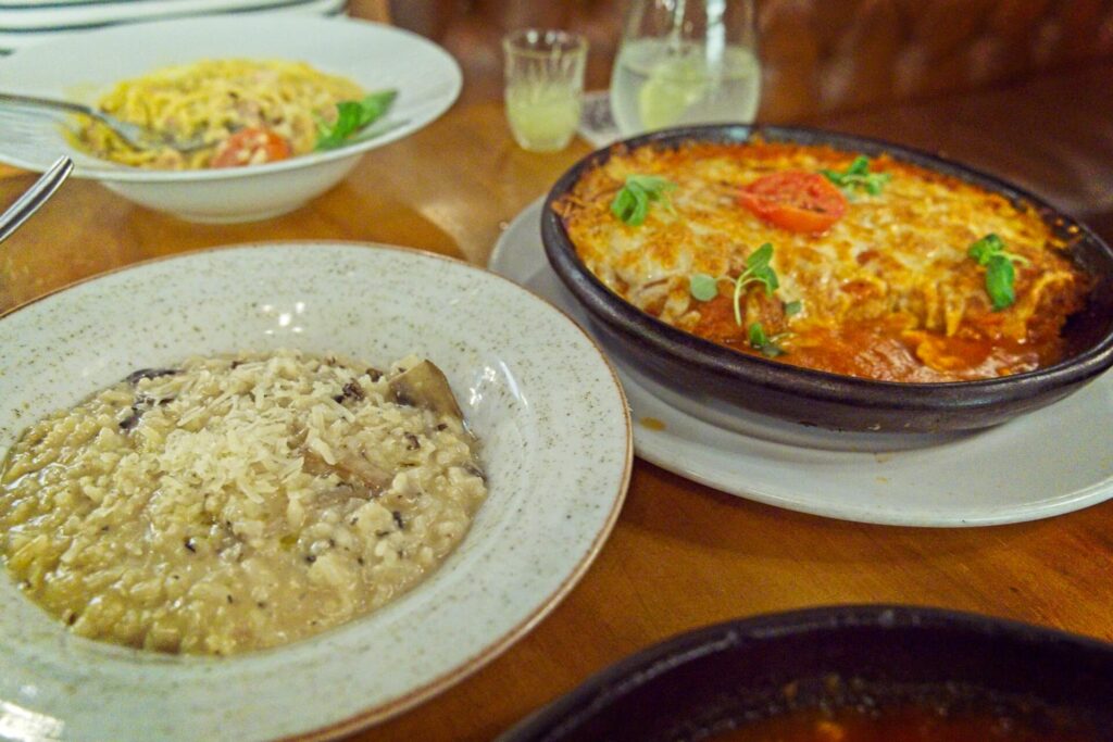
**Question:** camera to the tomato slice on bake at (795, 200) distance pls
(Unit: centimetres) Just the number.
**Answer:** 49.0

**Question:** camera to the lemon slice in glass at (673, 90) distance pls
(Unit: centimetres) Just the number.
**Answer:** 62.3

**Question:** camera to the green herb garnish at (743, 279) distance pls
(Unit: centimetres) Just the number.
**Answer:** 44.9

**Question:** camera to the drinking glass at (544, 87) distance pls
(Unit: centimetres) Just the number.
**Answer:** 62.2

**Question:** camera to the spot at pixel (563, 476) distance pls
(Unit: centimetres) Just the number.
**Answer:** 34.9

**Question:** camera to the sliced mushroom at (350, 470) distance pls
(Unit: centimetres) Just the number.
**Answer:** 36.9

